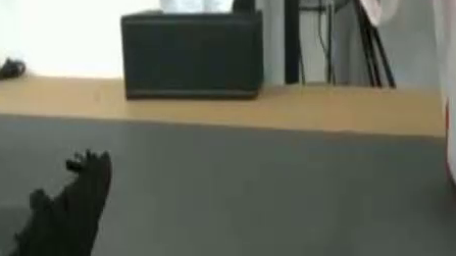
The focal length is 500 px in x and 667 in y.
- I'm curious how long the black tissue box is. (Unit: cm)
- 21.0 cm.
